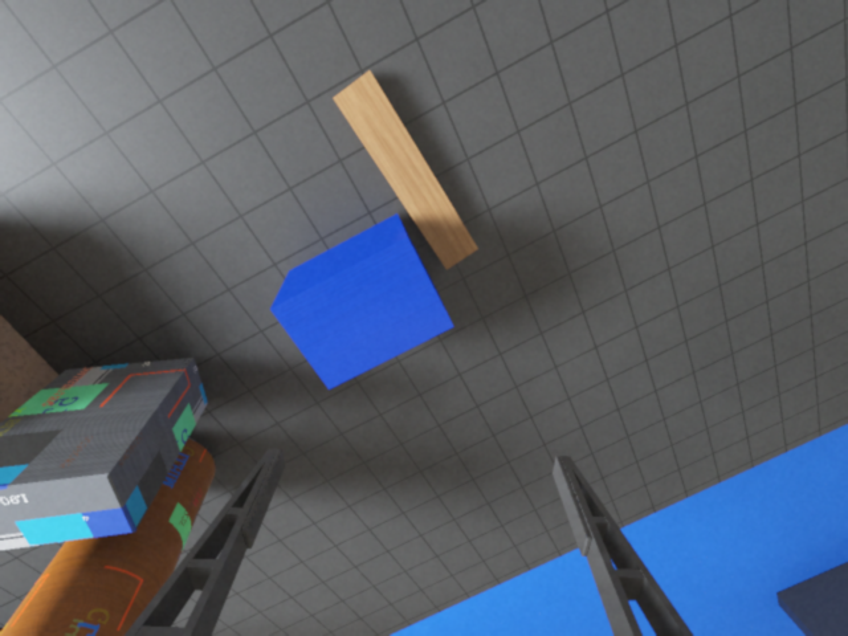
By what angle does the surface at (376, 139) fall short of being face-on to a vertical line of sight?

about 0°

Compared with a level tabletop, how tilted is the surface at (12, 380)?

about 90°

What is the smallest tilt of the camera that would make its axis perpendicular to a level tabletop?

about 25°

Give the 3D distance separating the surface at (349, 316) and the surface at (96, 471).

about 12 cm

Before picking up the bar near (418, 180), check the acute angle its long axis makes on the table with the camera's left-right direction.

about 57°

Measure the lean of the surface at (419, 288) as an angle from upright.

about 90°

